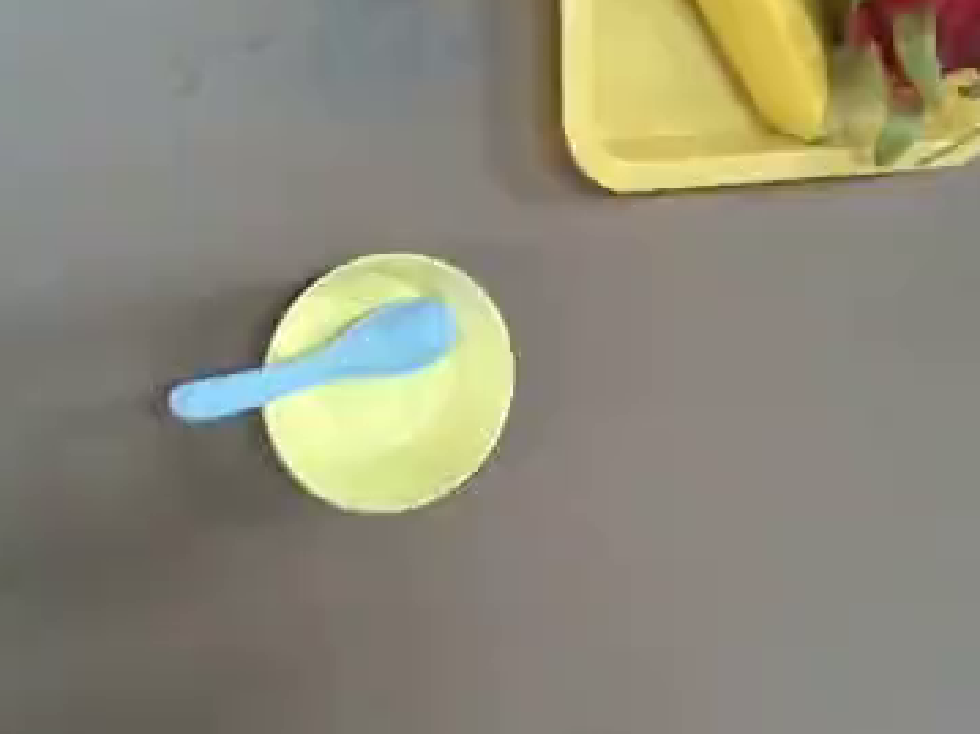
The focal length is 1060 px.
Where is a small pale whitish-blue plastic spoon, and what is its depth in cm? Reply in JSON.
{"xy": [408, 334], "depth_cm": 50.0}
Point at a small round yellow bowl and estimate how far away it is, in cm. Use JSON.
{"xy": [372, 443], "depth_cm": 52.2}
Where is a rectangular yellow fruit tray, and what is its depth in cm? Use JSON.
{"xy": [656, 115], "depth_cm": 52.8}
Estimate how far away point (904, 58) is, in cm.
46.3
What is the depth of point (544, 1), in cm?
49.9
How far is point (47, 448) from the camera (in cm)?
48.2
